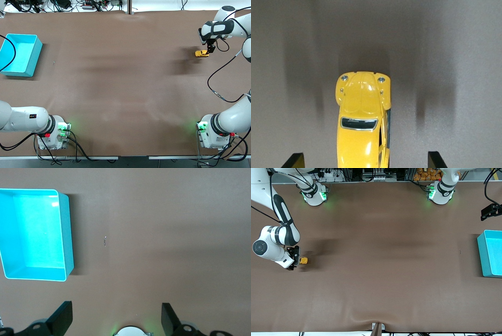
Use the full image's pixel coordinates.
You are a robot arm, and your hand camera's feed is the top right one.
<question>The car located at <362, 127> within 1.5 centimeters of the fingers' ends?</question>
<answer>no</answer>
